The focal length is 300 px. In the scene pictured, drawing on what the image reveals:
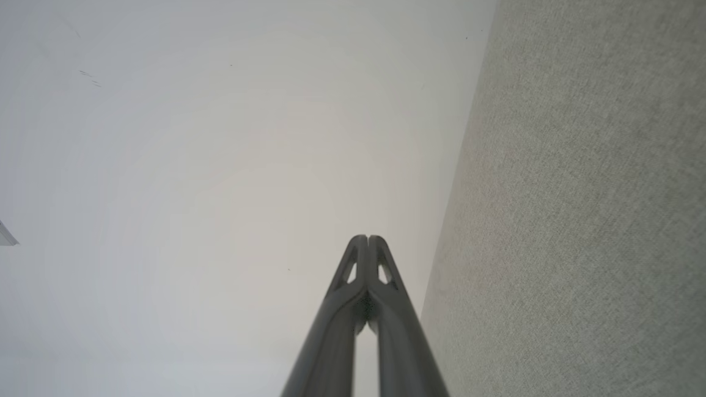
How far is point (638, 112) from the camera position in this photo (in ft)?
0.41

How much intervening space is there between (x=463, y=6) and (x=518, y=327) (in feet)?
1.61

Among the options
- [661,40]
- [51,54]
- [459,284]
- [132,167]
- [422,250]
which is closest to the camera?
[661,40]

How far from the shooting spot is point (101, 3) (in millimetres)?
469

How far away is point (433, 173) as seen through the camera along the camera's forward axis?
653 millimetres

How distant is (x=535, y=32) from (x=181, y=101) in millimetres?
568

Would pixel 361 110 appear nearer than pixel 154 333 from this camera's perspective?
Yes

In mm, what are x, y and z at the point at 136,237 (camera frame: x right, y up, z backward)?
(-495, -90, -707)

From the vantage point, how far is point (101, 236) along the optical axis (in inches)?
26.63

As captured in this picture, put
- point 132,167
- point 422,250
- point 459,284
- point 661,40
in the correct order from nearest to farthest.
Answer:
point 661,40
point 459,284
point 132,167
point 422,250

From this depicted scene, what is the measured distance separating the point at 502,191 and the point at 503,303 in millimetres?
91

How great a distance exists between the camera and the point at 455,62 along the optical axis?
0.53 m

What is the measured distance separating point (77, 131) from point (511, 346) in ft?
2.52

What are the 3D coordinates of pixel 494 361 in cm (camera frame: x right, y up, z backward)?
(12.2, -14.0, -25.7)

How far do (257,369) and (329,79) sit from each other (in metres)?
0.88

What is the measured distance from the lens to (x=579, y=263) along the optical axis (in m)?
0.16

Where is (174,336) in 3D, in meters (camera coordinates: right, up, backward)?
(-0.510, -0.395, -0.884)

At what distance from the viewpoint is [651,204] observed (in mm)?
120

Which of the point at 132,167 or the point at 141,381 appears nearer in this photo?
the point at 132,167

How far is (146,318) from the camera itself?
2.699 feet

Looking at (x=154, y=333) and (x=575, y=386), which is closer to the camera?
(x=575, y=386)

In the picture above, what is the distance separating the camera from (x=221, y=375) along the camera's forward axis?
3.048 feet

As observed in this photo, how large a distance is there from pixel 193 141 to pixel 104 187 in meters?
0.23
